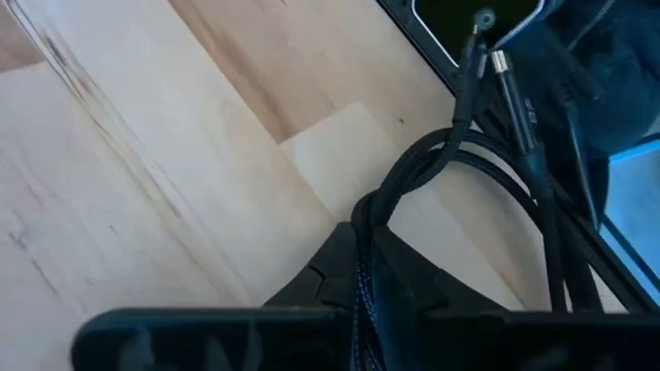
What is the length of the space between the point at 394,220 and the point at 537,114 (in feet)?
0.292

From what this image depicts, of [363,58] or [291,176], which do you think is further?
[363,58]

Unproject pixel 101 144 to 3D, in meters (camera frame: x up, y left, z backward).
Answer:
(0.013, 0.067, -0.095)

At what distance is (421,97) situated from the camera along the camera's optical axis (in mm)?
159

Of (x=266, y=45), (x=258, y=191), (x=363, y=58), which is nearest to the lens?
(x=258, y=191)

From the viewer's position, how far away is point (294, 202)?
113 mm

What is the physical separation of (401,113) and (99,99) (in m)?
0.113

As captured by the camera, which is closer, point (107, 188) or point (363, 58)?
point (107, 188)

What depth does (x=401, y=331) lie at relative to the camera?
0.067 meters

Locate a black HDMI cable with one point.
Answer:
(433,164)

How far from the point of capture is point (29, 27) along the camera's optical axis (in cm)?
9.9

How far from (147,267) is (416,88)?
0.439 feet

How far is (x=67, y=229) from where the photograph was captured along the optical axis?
0.085 metres

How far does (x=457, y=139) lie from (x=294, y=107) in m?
0.064

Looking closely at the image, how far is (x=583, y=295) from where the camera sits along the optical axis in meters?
0.128

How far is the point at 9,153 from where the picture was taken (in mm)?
86

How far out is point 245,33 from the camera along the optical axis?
13.1 cm

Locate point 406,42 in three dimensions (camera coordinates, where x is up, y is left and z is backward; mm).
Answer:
(74, -38, -169)
